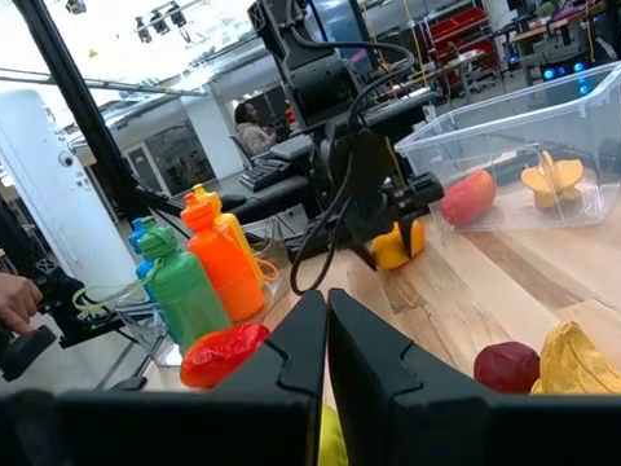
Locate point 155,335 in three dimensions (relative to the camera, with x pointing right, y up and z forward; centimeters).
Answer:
(-26.8, -17.8, 71.2)

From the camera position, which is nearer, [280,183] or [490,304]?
[490,304]

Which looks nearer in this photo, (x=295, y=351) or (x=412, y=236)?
(x=295, y=351)

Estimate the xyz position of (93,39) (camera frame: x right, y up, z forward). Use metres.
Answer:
(-2.616, 2.334, 4.911)

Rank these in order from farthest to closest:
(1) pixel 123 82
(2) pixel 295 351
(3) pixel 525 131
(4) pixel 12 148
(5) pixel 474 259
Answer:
(1) pixel 123 82 → (4) pixel 12 148 → (5) pixel 474 259 → (3) pixel 525 131 → (2) pixel 295 351

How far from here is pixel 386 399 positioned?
0.202ft

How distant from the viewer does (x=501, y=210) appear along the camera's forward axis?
56.5 cm

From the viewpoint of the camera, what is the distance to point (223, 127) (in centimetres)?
570.8

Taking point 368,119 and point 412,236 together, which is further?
point 368,119

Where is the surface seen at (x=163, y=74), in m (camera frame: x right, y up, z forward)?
(-1.928, 2.076, 5.402)

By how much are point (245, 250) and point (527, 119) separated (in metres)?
0.408

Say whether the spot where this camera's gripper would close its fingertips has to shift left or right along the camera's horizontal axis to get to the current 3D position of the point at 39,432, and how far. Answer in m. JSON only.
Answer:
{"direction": "left", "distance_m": 0.027}

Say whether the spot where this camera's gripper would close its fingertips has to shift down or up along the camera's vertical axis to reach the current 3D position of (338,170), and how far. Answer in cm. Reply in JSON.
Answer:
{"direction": "up", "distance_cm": 8.2}

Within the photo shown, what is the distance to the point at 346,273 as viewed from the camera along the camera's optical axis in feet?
2.138

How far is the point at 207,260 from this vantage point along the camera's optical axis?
0.584 m

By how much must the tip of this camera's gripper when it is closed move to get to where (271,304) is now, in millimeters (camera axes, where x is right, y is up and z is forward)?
(-66, -93, 544)

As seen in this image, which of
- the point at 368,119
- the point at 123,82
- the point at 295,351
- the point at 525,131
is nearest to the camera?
the point at 295,351

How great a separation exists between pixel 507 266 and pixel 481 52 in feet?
19.378

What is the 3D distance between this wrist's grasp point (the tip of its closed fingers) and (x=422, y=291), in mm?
429

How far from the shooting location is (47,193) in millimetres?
3679

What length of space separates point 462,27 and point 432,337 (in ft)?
20.352

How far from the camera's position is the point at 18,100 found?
349.4cm

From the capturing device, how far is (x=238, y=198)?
1.228 metres

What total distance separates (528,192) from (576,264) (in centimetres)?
11.5

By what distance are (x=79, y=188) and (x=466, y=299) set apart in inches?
163.17

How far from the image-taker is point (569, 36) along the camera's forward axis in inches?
200.17

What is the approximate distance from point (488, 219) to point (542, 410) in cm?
59.5
